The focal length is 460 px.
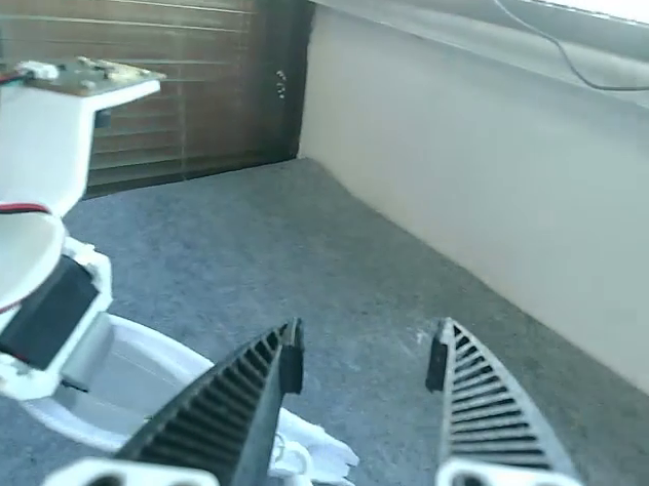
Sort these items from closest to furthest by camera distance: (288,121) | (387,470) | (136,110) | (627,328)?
1. (387,470)
2. (627,328)
3. (136,110)
4. (288,121)

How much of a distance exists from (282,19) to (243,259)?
0.403 m

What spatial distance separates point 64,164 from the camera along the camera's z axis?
164 mm

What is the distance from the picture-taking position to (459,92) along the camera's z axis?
0.531m

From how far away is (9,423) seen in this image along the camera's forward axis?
349 millimetres

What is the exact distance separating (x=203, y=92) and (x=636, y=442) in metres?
0.686

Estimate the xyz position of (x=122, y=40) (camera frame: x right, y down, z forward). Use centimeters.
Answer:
(-26.6, -26.7, 62.0)

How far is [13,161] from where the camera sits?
0.165 meters

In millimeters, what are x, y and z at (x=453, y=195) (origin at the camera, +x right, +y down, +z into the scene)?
(161, -60, 573)

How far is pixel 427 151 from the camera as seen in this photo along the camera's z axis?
1.935ft

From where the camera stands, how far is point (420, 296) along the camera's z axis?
52.4cm

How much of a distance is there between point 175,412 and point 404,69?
57.6cm

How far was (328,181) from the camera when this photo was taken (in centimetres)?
74.0

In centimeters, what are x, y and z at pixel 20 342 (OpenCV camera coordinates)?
(-9.4, 3.1, 14.6)

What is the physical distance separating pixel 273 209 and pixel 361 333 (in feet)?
0.838

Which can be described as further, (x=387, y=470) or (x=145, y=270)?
(x=145, y=270)

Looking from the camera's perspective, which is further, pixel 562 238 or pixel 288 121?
pixel 288 121

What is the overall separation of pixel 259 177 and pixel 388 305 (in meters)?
0.329

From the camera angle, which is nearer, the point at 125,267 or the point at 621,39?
the point at 621,39

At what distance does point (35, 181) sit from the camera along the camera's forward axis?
16.4 centimetres

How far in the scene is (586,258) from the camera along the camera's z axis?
459 millimetres

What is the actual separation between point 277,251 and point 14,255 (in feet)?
1.396

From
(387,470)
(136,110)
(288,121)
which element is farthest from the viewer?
(288,121)
